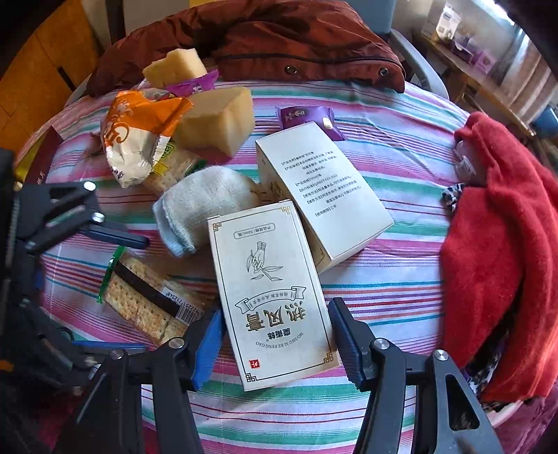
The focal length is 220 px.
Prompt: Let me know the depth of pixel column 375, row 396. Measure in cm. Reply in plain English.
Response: Roughly 5.0 cm from the viewpoint.

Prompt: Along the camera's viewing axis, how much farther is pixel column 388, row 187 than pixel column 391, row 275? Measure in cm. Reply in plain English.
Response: My estimate is 2.5 cm.

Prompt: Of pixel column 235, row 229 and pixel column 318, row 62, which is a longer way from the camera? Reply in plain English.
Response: That's pixel column 318, row 62.

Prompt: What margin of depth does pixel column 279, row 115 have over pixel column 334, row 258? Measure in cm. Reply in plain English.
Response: Estimated 7.8 cm.

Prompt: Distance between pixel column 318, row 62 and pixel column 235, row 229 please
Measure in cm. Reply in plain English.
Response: It comes to 26.8 cm.

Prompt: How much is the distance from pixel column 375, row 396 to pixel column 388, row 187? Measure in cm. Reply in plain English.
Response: Straight line: 18.4 cm.

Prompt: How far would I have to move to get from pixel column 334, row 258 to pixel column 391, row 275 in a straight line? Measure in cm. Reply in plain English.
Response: They're about 7.9 cm apart.

